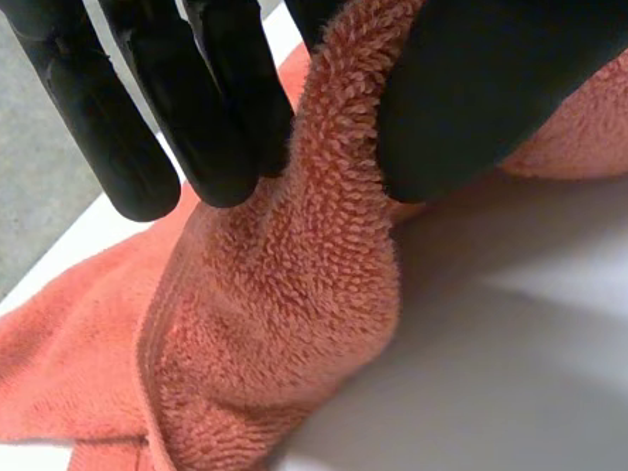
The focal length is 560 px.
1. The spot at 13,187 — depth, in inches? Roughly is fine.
24
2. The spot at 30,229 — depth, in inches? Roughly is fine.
25
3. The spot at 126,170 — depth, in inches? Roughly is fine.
5
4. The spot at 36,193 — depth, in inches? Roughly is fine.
25
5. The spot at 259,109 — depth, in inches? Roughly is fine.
5
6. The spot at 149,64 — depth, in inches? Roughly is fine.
5
